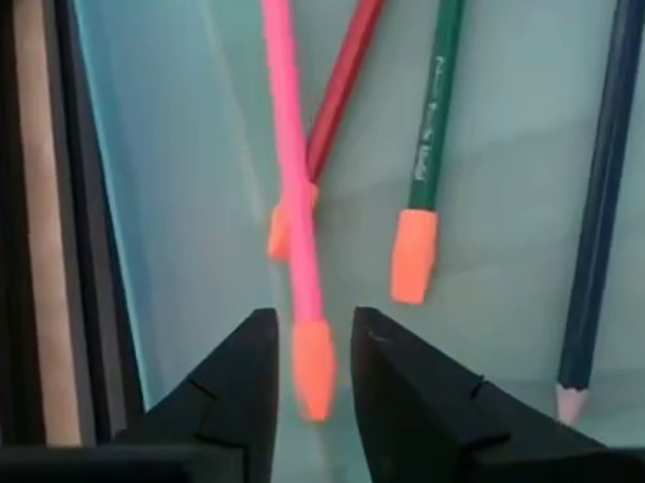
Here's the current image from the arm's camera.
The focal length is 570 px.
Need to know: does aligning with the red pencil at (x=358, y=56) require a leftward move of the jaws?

no

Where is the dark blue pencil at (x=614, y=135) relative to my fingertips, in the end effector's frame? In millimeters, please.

right by 76 mm / up by 34 mm / forward by 42 mm

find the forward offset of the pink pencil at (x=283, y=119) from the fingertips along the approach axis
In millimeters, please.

about 82 mm

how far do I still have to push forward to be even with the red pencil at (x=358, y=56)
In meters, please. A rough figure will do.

about 0.08 m

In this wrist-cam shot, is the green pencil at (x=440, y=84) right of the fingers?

yes

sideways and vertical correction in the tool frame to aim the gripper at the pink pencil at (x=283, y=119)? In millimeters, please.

left by 4 mm / up by 32 mm

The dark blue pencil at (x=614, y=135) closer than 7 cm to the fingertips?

no

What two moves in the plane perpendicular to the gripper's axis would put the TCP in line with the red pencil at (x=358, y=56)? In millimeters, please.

right by 18 mm / up by 51 mm

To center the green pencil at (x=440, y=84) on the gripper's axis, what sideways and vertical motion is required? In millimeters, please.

right by 40 mm / up by 44 mm

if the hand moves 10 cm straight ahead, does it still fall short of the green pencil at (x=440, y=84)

no

